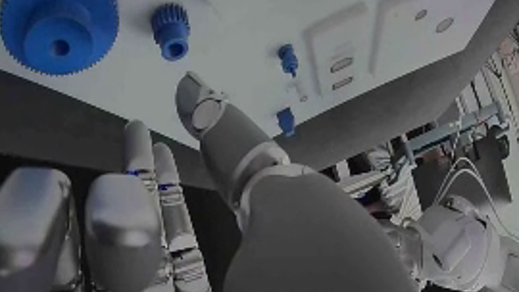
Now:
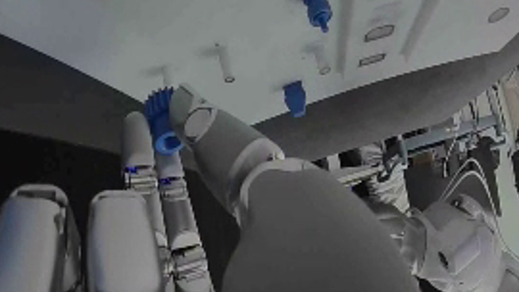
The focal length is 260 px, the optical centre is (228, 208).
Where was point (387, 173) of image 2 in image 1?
[395, 176]
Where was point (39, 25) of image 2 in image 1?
[101, 92]
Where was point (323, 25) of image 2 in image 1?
[293, 72]
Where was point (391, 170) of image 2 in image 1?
[399, 171]
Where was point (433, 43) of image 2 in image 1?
[393, 60]
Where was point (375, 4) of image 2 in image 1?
[332, 47]
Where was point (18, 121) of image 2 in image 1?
[72, 157]
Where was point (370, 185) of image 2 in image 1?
[381, 189]
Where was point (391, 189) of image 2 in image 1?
[400, 192]
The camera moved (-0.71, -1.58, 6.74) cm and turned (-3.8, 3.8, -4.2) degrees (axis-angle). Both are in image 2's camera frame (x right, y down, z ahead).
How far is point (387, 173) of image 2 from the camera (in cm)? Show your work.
In image 1: (395, 176)
Lens distortion: too large to triangulate
Estimated depth ~ 133.7 cm
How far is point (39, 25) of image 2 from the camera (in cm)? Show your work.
In image 1: (101, 92)
Lens distortion: too large to triangulate
Estimated depth ~ 9.8 cm
